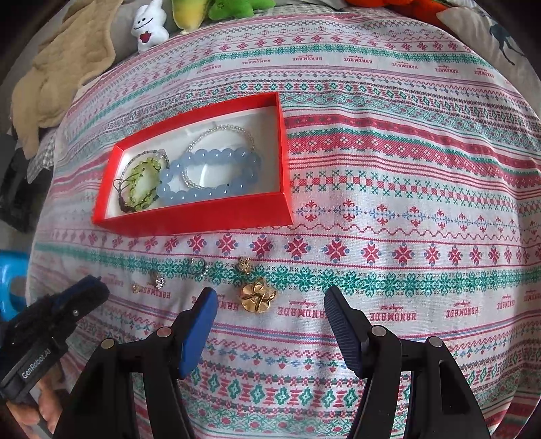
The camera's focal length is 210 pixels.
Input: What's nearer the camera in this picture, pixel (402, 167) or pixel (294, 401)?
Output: pixel (294, 401)
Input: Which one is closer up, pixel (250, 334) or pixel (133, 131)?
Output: pixel (250, 334)
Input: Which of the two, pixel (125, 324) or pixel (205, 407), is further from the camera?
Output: pixel (125, 324)
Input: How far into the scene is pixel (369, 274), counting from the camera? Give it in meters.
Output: 0.143
